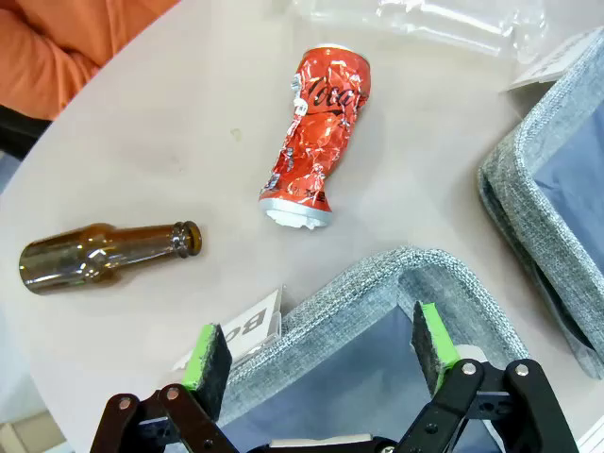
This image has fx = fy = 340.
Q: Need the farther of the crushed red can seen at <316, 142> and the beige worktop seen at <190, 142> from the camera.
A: The beige worktop
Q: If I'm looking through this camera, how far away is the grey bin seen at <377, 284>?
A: 0.169 m
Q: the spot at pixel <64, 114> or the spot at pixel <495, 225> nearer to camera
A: The spot at pixel <495, 225>
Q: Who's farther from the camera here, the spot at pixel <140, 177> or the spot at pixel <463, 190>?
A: The spot at pixel <140, 177>
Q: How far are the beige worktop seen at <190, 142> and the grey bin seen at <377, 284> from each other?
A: 0.202 m
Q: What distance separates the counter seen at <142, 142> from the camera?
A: 0.286 m
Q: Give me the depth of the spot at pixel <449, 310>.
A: 0.199 m
